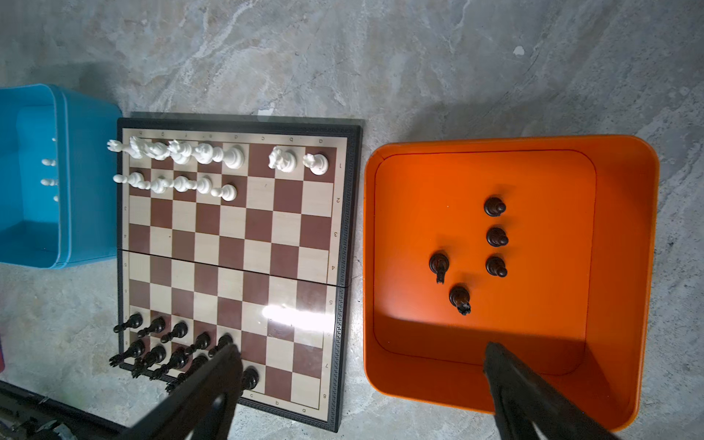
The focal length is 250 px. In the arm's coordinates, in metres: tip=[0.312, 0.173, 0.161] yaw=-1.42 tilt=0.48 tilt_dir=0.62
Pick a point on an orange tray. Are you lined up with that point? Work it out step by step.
Orange tray: at (565, 312)
Where the gripper would land: (394, 265)
Gap right in the picture ≈ 0.146 m
Gap up in the picture ≈ -0.030 m
Picture right, in the arm's axes = (cos(yaw), sin(yaw)) = (cos(-1.42), sin(-1.42)) = (0.150, -0.989)
Picture up, in the arm's axes = (-sin(yaw), cos(yaw)) = (0.989, 0.150)
Move = gap right × picture right + gap up × picture up = 0.146 × (0.150, -0.989) + (-0.030) × (0.989, 0.150) = (-0.008, -0.149) m
Goal = tip + move = (0.312, 0.173) + (-0.008, -0.149) = (0.304, 0.024) m
Distance to move = √((-0.008)² + (-0.149)²) = 0.149 m
Lined up (within 0.02 m)? 0.149 ≥ 0.02, so no
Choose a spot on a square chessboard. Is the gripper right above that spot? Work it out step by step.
Square chessboard: at (238, 268)
Where the gripper would land: (394, 265)
Gap right in the picture ≈ -0.163 m
Gap up in the picture ≈ -0.008 m
Picture right, in the arm's axes = (cos(yaw), sin(yaw)) = (cos(-1.42), sin(-1.42)) = (0.150, -0.989)
Picture up, in the arm's axes = (-sin(yaw), cos(yaw)) = (0.989, 0.150)
Move = gap right × picture right + gap up × picture up = -0.163 × (0.150, -0.989) + (-0.008) × (0.989, 0.150) = (-0.032, 0.160) m
Goal = tip + move = (0.312, 0.173) + (-0.032, 0.160) = (0.280, 0.333) m
Distance to move = √((-0.032)² + 0.160²) = 0.163 m
Lined up (within 0.02 m)? 0.163 ≥ 0.02, so no
